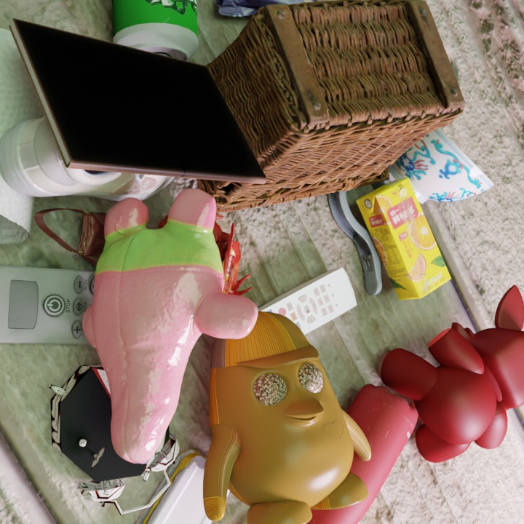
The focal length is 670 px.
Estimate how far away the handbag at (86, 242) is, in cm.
63.2
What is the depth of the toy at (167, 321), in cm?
58.8
